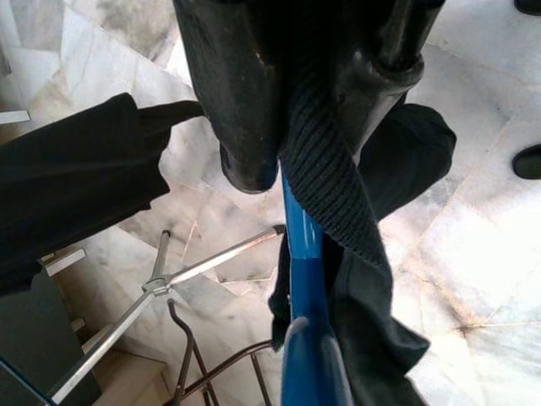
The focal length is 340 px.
For this image, determine the depth of pixel <413, 72>. -> 6.1 cm
How far into the scene is pixel <207, 145>, counting from the camera? -> 100.1 cm
Please report how much more distance separates the camera from pixel <76, 55> than from pixel <516, 271>. -> 36.7 cm
Find the distance between pixel <68, 52> and the camera. -> 111.8 cm
How far does the camera sit from pixel <467, 168>? -> 71.5 cm
Distance of pixel <262, 154> from the lens? -> 6.8 cm
Report the point-to-point distance between pixel <467, 168> and pixel <76, 55>. -> 122.0 cm
